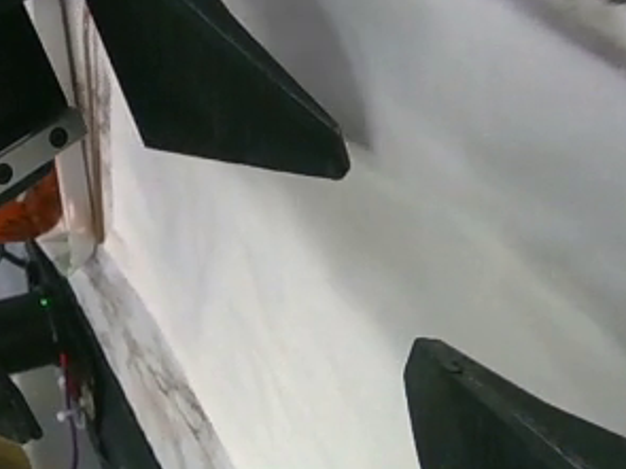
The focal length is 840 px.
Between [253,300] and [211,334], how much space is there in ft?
0.185

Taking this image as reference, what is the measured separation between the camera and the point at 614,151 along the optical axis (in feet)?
0.500

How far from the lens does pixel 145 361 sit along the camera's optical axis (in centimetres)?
47.0

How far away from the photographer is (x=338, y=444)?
0.272 m

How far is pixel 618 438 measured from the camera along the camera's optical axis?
10.1cm

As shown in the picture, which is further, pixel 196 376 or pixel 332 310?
pixel 196 376

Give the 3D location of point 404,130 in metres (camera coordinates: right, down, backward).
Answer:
(0.021, -0.025, -0.204)

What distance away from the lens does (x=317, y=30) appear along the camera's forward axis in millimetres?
230

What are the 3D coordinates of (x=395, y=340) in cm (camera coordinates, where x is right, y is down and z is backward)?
(2.2, 2.9, -22.8)

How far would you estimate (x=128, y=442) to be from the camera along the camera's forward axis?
0.557 m

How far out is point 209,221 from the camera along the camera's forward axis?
0.330m

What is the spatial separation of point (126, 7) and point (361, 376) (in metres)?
0.124

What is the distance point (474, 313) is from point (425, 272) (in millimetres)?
18

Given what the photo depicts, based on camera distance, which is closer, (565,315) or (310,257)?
(565,315)

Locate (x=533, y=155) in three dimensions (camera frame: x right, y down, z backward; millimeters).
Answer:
(42, -15, -170)

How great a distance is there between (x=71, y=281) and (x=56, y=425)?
0.882ft

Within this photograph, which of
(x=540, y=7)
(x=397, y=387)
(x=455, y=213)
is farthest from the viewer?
(x=397, y=387)

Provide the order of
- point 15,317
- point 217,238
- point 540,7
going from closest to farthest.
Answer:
point 540,7 → point 217,238 → point 15,317

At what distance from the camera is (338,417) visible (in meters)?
0.268

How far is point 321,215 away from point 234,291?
0.279 feet

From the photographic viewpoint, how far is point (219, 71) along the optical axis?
0.649ft

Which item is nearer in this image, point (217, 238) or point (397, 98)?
point (397, 98)

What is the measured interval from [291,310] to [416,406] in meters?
0.136
